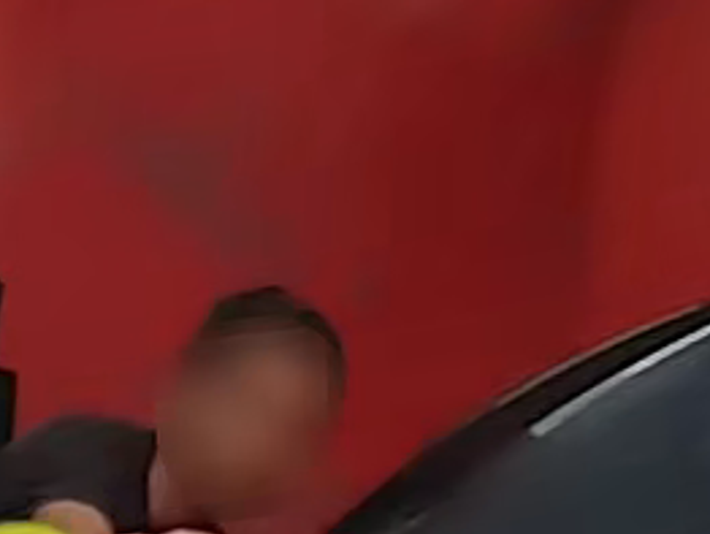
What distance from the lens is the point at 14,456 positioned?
75.60 inches

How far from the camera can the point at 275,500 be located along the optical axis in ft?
6.216

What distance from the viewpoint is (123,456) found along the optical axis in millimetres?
1881

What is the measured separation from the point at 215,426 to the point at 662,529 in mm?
560

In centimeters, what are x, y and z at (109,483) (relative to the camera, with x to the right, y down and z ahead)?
(-27.7, 24.5, 187.9)

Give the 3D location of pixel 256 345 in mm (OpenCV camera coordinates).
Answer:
(-115, 91, 1945)

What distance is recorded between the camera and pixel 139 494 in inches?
75.41

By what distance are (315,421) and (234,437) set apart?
9.7 cm

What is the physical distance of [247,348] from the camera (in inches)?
76.72

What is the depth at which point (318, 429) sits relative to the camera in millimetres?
1966

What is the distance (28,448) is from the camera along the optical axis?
191.7 centimetres

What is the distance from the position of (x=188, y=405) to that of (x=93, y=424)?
0.115 meters

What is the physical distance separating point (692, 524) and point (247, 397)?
564mm

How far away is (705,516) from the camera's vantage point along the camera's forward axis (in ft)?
5.136

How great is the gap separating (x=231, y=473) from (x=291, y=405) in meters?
0.103

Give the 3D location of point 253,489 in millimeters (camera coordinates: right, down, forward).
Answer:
(-115, 253, 1900)

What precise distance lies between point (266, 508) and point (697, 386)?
0.503 m

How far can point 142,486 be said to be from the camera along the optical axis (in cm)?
193.4
